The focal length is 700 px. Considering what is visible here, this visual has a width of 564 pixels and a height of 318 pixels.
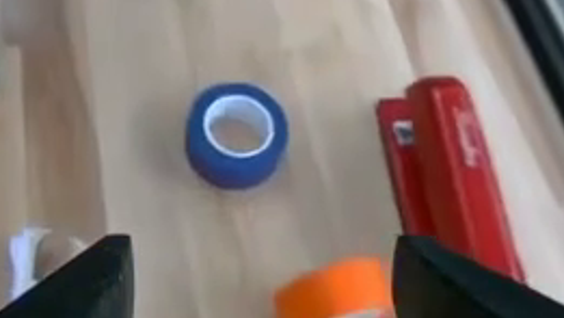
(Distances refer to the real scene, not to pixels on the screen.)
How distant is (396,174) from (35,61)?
0.242 metres

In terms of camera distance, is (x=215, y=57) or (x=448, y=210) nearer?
(x=448, y=210)

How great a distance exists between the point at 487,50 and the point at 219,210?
0.245 metres

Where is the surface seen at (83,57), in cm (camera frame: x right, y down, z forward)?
(-13.2, -6.7, 44.8)

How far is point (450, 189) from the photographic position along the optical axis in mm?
403

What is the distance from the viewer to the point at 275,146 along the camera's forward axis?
421 mm

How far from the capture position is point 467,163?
0.403 metres

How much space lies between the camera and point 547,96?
1.714ft

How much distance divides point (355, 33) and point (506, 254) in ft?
0.654

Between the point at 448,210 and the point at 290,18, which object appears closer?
the point at 448,210

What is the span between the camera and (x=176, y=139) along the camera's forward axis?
0.435 metres

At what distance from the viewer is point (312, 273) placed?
352 mm

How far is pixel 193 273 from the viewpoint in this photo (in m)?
0.397

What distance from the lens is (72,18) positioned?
1.515 ft

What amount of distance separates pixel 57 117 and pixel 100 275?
0.359m

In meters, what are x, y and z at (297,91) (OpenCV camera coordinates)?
(0.009, -0.045, 0.474)

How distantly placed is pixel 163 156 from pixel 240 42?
10.8cm

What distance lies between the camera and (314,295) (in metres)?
0.349

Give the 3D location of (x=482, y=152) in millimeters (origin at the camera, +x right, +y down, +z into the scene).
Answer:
(112, -4, 408)

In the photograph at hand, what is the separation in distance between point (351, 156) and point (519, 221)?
11.4 cm
